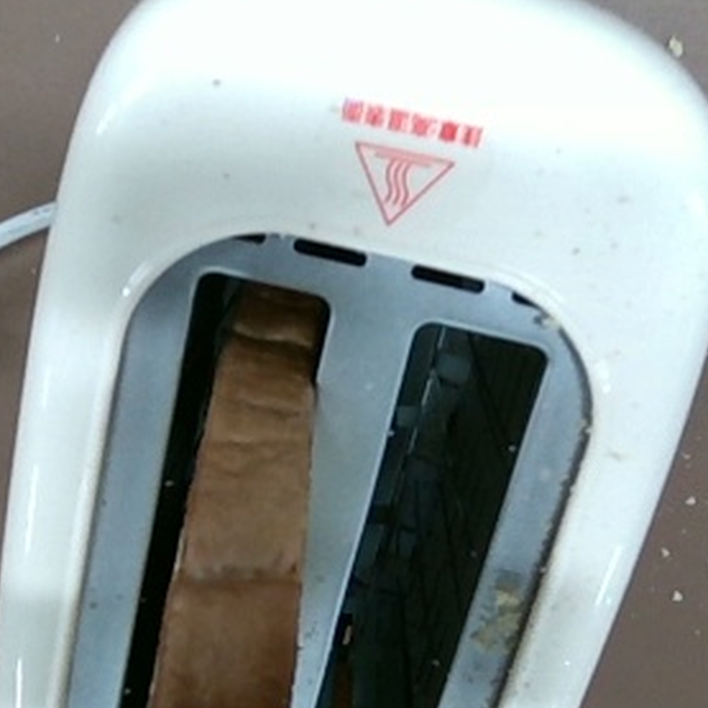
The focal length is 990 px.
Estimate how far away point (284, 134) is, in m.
0.169
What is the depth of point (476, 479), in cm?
20.5
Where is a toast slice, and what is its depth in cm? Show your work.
Location: (231, 607)
Edges: (160, 637), (294, 659)
Size in the image = sqrt((294 - 160)^2 + (659 - 637)^2) = 136 px
Physical size ≈ 1.9 cm
Depth = focal length * physical size / size in the image = 990 * 1.9 / 136 = 13.8 cm
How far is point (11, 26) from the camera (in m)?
0.322
